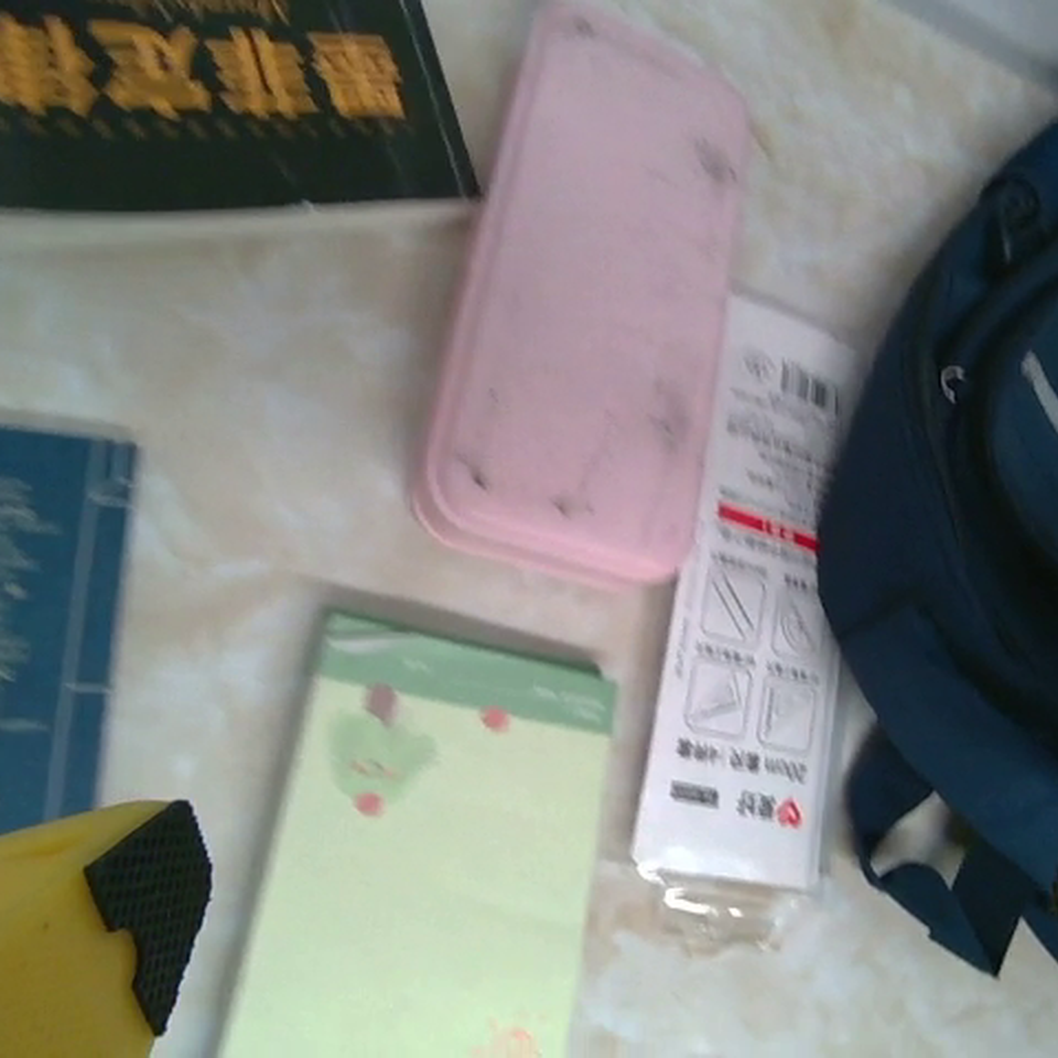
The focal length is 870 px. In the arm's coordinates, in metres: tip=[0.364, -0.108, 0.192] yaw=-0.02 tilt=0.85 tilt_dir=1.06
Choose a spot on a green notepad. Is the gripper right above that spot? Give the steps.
Green notepad: pixel (430, 862)
Going straight down, the gripper lands at: (345, 803)
Offset right in the image ≈ 0.025 m
Offset up in the image ≈ -0.015 m
Image right, in the arm's axes = (cos(yaw), sin(yaw)) = (cos(-0.02), sin(-0.02)) = (1.000, -0.020)
Image up, in the arm's axes = (-sin(yaw), cos(yaw)) = (0.020, 1.000)
Move = offset right × image right + offset up × image up = 0.025 × (1.000, -0.020) + (-0.015) × (0.020, 1.000) = (0.025, -0.015) m
New position = tip + move = (0.364, -0.108) + (0.025, -0.015) = (0.389, -0.123) m
Distance to move = √(0.025² + (-0.015)²) = 0.029 m
Lined up (within 0.02 m)? 0.029 ≥ 0.02, so no
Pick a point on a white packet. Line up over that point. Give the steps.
White packet: pixel (750, 662)
Going straight down, the gripper lands at: (345, 803)
Offset right in the image ≈ 0.138 m
Offset up in the image ≈ 0.048 m
Image right, in the arm's axes = (cos(yaw), sin(yaw)) = (cos(-0.02), sin(-0.02)) = (1.000, -0.020)
Image up, in the arm's axes = (-sin(yaw), cos(yaw)) = (0.020, 1.000)
Move = offset right × image right + offset up × image up = 0.138 × (1.000, -0.020) + 0.048 × (0.020, 1.000) = (0.139, 0.045) m
New position = tip + move = (0.364, -0.108) + (0.139, 0.045) = (0.503, -0.063) m
Distance to move = √(0.139² + 0.045²) = 0.146 m
Lined up before moving (within 0.02 m)? 0.146 ≥ 0.02, so no
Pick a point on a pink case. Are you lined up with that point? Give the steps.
Pink case: pixel (585, 331)
Going straight down, the gripper lands at: (345, 803)
Offset right in the image ≈ 0.057 m
Offset up in the image ≈ 0.145 m
Image right, in the arm's axes = (cos(yaw), sin(yaw)) = (cos(-0.02), sin(-0.02)) = (1.000, -0.020)
Image up, in the arm's axes = (-sin(yaw), cos(yaw)) = (0.020, 1.000)
Move = offset right × image right + offset up × image up = 0.057 × (1.000, -0.020) + 0.145 × (0.020, 1.000) = (0.060, 0.144) m
New position = tip + move = (0.364, -0.108) + (0.060, 0.144) = (0.424, 0.036) m
Distance to move = √(0.060² + 0.144²) = 0.156 m
Lined up (within 0.02 m)? 0.156 ≥ 0.02, so no
